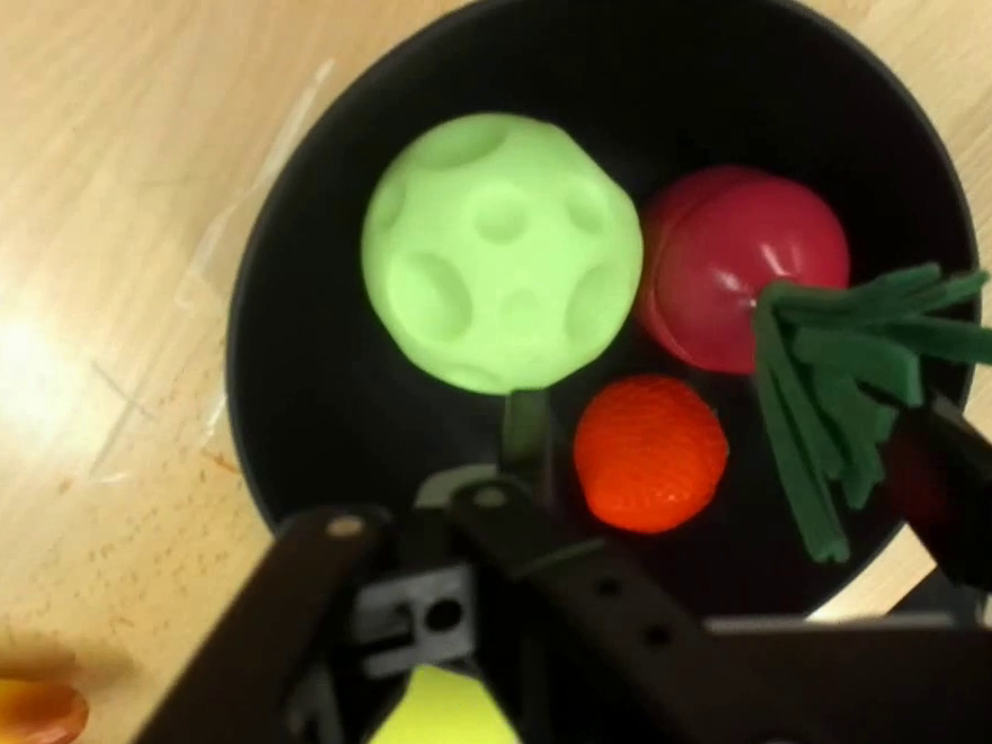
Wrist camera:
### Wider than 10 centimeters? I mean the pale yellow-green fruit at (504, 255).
no

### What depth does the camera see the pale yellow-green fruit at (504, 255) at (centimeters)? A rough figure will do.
That's 17 centimeters.

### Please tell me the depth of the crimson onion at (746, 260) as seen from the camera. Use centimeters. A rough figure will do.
I'd estimate 19 centimeters.

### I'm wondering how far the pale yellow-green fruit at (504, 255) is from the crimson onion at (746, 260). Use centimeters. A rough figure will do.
Roughly 6 centimeters.

